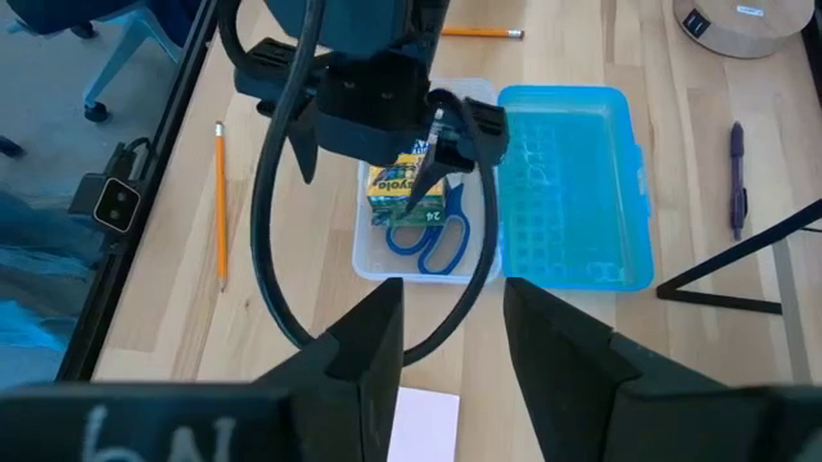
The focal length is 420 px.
Input: How far off is the blue lid from whoever took this picture?
A. 430 mm B. 923 mm
Output: A. 430 mm
Input: Sideways distance, fingertips to the blue lid?
A. left 159 mm B. right 159 mm
Output: B. right 159 mm
